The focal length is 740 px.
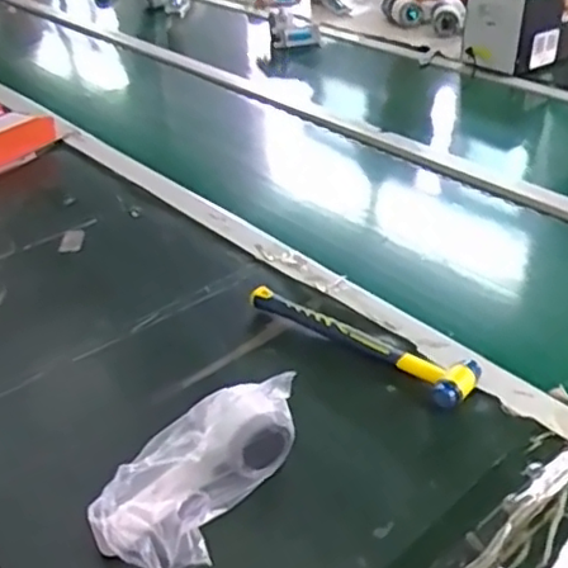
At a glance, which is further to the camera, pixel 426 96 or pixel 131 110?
pixel 426 96

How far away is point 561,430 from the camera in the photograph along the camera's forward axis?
24.81 inches

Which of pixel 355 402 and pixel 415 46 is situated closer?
pixel 355 402

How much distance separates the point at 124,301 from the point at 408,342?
1.004ft

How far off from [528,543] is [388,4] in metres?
1.379

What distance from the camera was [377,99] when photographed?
1.982 m

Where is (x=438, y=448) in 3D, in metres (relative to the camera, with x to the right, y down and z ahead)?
(0.128, 0.136, 0.621)

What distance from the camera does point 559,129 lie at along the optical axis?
6.099ft

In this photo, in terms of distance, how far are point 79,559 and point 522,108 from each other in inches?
44.95

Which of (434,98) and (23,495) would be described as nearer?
(23,495)

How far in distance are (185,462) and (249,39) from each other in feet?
6.649

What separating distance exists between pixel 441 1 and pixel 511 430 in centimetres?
125.5

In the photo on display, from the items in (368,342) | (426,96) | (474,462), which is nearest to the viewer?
(474,462)

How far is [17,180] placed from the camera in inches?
41.97

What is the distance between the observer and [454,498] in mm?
581

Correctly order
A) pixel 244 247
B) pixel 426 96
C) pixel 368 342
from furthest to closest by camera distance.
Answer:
pixel 426 96 > pixel 244 247 > pixel 368 342

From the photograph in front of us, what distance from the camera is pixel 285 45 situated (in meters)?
1.550

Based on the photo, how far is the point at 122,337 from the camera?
761mm

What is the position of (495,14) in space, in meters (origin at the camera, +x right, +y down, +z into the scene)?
(0.379, -0.484, 1.321)

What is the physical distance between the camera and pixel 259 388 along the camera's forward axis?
57.2 centimetres

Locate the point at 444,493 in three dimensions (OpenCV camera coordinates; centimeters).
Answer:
(12.5, 16.4, 58.5)

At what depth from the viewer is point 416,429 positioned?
2.093 feet

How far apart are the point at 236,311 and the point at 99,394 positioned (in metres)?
0.169
